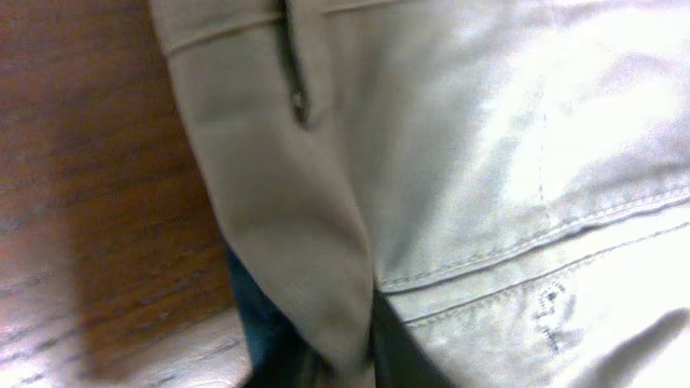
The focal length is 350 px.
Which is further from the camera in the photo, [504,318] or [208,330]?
[504,318]

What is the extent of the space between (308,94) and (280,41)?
0.02 metres

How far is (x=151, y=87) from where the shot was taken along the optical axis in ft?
0.28

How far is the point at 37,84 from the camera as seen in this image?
7.6 cm

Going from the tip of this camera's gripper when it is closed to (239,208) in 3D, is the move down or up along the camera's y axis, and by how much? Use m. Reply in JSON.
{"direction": "up", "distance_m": 0.031}

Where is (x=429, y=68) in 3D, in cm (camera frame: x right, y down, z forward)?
(3.0, -4.3, 12.0)

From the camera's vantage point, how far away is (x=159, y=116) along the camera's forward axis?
8.7cm

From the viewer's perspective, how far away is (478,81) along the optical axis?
128 millimetres

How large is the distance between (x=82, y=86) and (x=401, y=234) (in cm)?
9.9

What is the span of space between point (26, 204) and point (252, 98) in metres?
0.06

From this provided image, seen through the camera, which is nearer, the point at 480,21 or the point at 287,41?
the point at 287,41

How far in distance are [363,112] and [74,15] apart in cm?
7.7

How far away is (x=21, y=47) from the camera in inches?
2.92

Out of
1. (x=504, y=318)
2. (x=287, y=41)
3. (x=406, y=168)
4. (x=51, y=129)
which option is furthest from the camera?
(x=504, y=318)

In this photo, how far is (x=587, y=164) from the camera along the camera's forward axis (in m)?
0.16

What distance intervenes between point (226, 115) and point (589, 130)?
0.509 feet

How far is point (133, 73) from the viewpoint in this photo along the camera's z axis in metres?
0.08

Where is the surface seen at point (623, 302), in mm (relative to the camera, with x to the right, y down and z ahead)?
(141, 55, 173)

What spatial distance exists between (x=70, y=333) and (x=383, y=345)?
0.07 m

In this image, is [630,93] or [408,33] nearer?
[408,33]

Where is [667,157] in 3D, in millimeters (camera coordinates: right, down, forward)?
(165, -18, 175)

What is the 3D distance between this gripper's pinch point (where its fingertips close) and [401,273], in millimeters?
36

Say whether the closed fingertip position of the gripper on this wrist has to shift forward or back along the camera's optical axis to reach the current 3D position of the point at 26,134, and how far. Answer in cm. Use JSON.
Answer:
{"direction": "back", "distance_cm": 1.9}

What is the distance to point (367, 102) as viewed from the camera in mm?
114

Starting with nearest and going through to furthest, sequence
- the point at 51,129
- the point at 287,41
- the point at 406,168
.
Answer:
the point at 51,129
the point at 287,41
the point at 406,168

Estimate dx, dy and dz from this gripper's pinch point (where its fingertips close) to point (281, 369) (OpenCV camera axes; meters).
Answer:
(-0.010, -0.004, -0.034)

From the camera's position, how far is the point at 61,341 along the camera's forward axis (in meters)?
0.08
